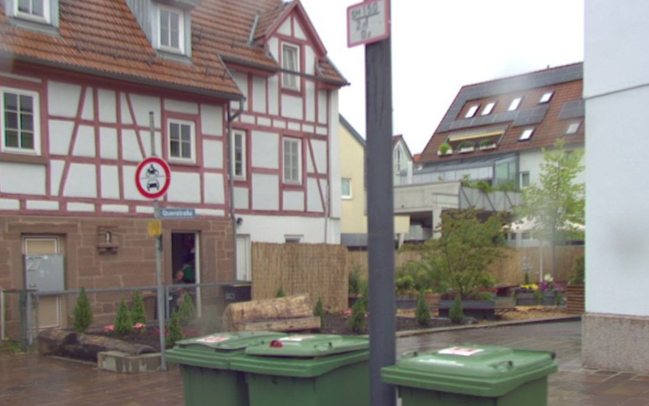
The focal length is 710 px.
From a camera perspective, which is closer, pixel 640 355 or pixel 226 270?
pixel 640 355

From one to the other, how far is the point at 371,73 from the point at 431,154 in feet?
159

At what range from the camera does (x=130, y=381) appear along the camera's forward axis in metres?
9.21

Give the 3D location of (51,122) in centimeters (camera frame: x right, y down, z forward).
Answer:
(-563, -161, 1456)

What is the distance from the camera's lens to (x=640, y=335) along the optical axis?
27.6 feet

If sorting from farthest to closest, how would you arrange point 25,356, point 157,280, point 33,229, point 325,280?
point 325,280 → point 157,280 → point 33,229 → point 25,356

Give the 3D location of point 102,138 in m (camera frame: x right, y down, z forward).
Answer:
(-4.83, -1.36, 15.38)

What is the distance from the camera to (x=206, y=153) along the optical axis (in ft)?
57.1

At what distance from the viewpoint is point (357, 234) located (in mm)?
39834

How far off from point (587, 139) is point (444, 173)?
124ft

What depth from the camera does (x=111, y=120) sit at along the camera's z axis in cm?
1555

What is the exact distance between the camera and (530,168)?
46.1 metres

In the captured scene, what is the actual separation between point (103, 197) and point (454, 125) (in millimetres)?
39848

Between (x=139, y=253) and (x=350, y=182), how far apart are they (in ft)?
71.9

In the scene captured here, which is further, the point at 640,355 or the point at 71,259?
the point at 71,259

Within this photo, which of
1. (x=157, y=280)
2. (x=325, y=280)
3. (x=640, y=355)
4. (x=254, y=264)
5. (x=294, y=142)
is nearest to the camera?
(x=640, y=355)

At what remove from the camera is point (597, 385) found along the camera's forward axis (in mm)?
8755

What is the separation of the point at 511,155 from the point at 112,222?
35.6 m

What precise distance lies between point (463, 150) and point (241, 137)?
103ft

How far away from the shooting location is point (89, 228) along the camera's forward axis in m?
14.9

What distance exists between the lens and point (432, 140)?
5244 cm

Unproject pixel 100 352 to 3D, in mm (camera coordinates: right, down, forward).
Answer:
(-3293, 2123, 10150)

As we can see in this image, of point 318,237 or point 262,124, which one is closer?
point 262,124
